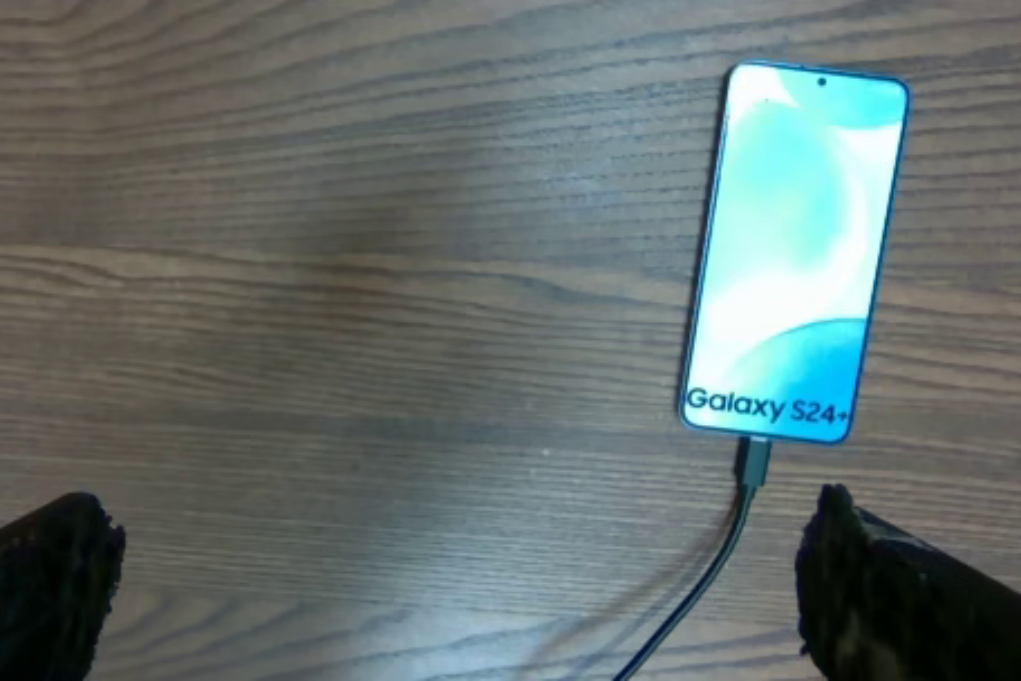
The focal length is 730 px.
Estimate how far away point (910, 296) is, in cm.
31.7
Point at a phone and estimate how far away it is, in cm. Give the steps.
Location: (811, 122)
Endpoints: (766, 435), (821, 70)
Span in pixels = sqrt((821 - 766)^2 + (435 - 70)^2) = 369 px
Actual span ≈ 15.7 cm
Depth = focal length * actual span / span in pixels = 730 * 15.7 / 369 = 31.1 cm
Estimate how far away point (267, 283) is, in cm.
32.3
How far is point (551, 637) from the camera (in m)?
0.339
